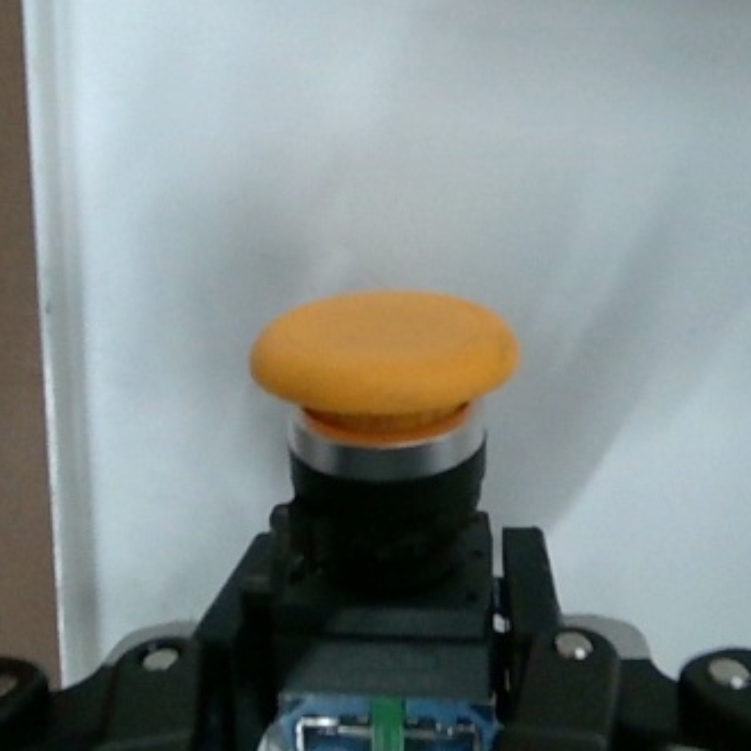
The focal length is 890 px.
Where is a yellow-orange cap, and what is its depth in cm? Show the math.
Pixel: (380, 352)
Endpoints: (252, 360), (517, 360)
Apparent size = 517 - 252 = 265 px
Real size ≈ 3.9 cm
Depth = focal length · real size / apparent size = 890 · 3.9 / 265 = 13.1 cm
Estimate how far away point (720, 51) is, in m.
0.190
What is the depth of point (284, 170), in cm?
18.9
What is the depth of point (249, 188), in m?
0.189
